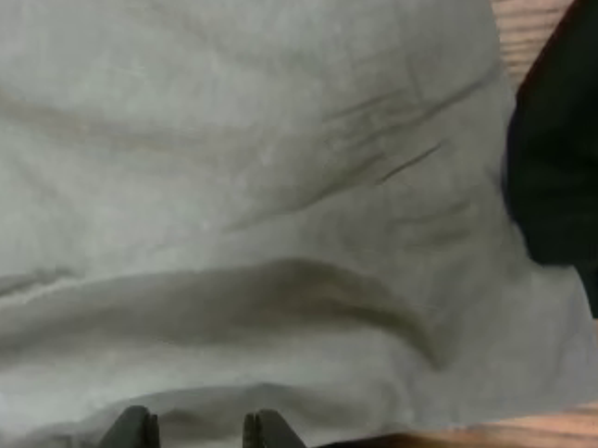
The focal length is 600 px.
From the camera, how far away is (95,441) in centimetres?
28.6

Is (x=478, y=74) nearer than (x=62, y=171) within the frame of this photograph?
Yes

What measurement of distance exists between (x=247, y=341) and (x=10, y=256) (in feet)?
0.38

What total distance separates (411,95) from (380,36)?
0.080 feet

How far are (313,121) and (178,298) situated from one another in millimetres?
95

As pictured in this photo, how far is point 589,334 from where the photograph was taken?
0.814 ft

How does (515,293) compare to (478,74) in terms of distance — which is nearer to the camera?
(478,74)

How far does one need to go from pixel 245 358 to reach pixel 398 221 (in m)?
0.09

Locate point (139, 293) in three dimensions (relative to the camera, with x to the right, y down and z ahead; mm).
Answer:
(-71, 31, 259)

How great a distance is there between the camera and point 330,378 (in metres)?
0.26

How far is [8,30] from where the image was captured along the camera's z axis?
0.23 m

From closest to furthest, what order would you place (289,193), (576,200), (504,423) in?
(576,200)
(289,193)
(504,423)

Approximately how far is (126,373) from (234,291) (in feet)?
0.22

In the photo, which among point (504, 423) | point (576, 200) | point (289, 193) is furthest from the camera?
point (504, 423)

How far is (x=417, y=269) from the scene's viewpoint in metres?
0.25

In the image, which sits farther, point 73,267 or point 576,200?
point 73,267

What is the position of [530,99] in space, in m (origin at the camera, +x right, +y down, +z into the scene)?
(0.076, -0.042, 0.217)

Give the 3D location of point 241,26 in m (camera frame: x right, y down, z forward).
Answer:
(-0.022, -0.074, 0.226)

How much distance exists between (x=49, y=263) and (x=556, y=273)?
0.21 metres

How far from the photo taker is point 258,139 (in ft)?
0.78

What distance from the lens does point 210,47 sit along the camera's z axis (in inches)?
9.00

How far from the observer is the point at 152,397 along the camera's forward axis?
27.4cm

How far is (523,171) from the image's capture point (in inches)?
8.70
